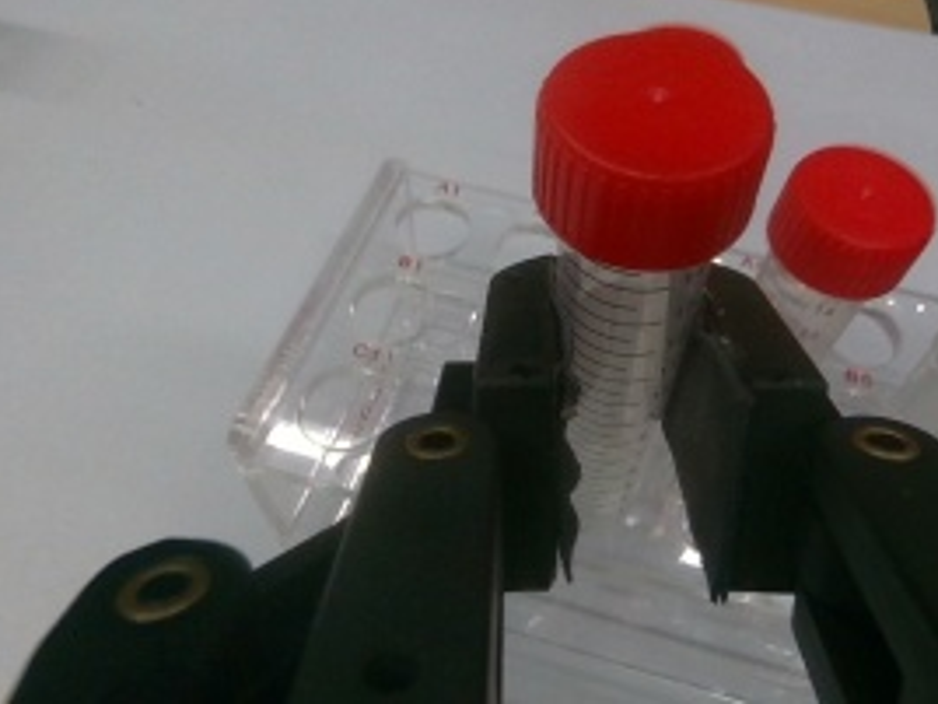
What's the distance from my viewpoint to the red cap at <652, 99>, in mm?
~54 mm.
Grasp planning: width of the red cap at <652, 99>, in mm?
~16 mm.
